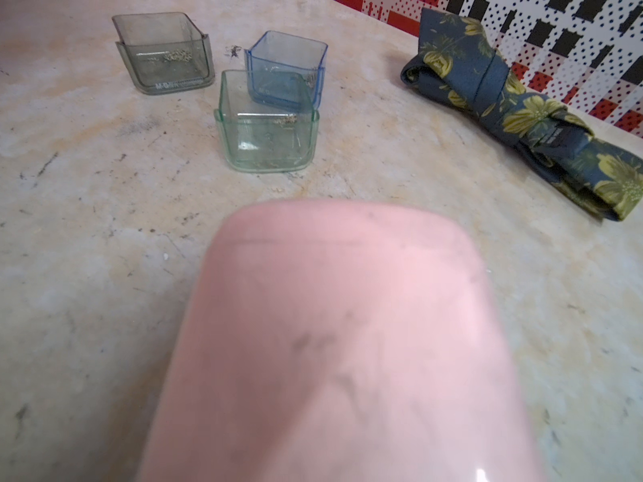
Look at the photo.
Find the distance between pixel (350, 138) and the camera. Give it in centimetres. Estimated at 19.9 cm.
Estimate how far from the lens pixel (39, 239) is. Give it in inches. The depth is 5.1 in.
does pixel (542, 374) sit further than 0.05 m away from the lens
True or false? true
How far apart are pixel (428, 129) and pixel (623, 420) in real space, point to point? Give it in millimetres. Close to 196 mm.
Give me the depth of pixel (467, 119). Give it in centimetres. That's 23.5 cm.
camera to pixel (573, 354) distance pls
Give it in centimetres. 12.8 cm.
